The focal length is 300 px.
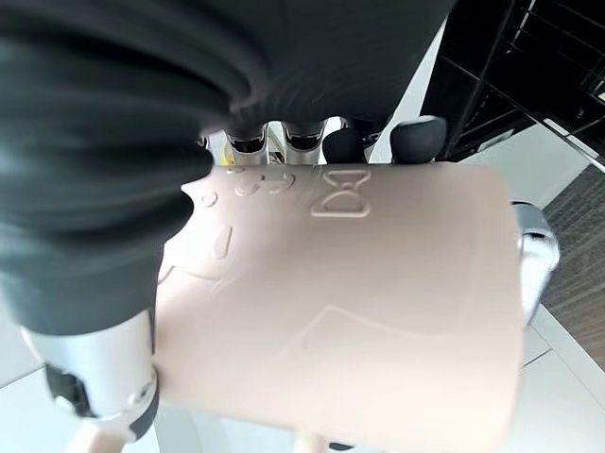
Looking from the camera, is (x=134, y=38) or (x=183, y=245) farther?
(x=183, y=245)

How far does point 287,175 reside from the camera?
109mm

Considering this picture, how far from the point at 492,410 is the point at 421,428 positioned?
0.058ft

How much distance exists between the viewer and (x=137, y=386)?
0.249 ft

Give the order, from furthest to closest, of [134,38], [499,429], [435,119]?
1. [435,119]
2. [499,429]
3. [134,38]

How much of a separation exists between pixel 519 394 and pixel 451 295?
1236 millimetres

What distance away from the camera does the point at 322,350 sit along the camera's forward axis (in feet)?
0.273

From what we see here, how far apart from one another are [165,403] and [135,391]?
27mm

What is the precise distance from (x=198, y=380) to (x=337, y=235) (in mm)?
60

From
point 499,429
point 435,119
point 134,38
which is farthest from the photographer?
point 435,119

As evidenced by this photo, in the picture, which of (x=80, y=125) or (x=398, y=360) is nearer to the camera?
(x=80, y=125)

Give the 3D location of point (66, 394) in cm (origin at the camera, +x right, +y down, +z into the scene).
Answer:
(-4.8, 3.4, 6.5)

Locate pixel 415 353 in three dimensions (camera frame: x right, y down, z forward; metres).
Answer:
(0.034, 0.029, 0.078)

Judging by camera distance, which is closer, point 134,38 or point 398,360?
point 134,38

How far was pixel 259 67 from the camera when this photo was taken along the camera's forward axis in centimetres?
6.4

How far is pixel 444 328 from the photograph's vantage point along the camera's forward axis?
7.9 cm

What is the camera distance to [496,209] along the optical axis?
3.57 inches

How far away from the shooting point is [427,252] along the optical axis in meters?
0.087

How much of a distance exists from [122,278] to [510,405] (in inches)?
3.67

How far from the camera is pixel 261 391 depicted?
86 mm

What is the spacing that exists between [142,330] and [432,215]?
87 millimetres

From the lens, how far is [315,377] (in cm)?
8.3

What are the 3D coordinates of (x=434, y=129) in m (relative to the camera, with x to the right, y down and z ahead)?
(0.052, -0.039, 0.105)
